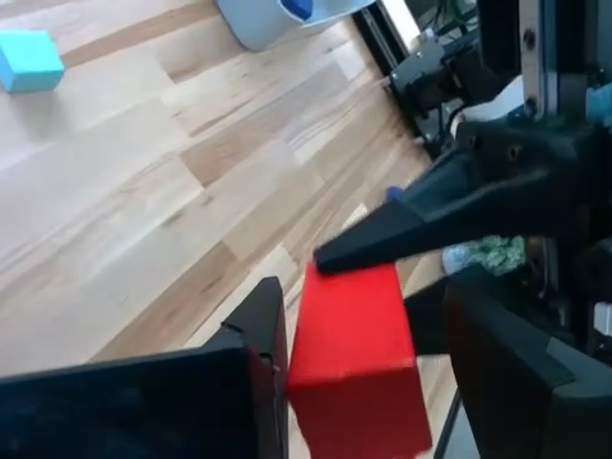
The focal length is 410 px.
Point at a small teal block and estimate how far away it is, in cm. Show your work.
Location: (23, 52)
Edges: (26, 31), (26, 92)
Size in the image = 92 - 31 = 61 px
Real size ≈ 4.0 cm
Depth = focal length × real size / size in the image = 410 × 4.0 / 61 = 26.9 cm
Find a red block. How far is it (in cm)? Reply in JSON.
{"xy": [355, 386], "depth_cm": 9.5}
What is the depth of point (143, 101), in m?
0.352
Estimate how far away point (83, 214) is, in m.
0.303
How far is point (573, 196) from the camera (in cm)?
14.7
